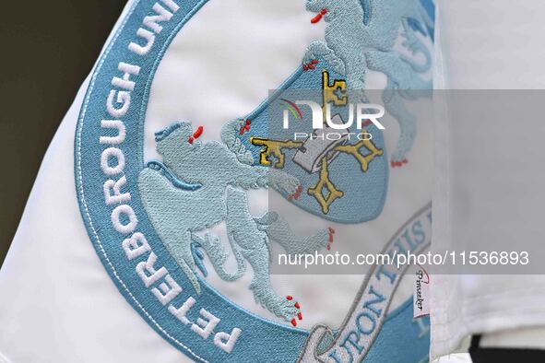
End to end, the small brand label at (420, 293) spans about 2.8 centimetres.
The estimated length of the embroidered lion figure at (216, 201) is 13.2 centimetres.
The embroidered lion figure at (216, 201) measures 7.4 centimetres across.
